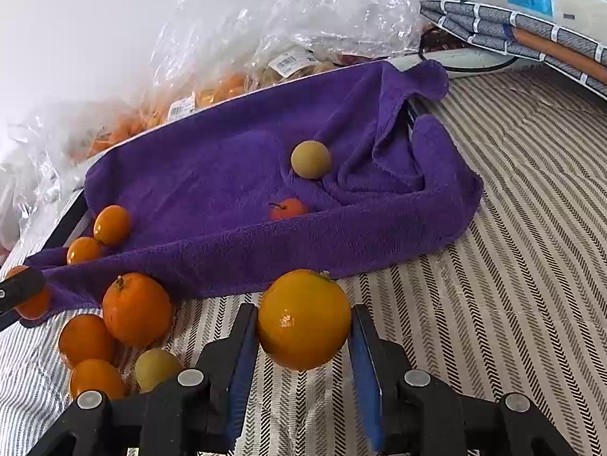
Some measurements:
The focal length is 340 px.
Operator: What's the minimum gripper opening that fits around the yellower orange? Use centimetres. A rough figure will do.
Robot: 3
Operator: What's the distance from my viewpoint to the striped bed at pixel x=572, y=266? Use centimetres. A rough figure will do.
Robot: 12
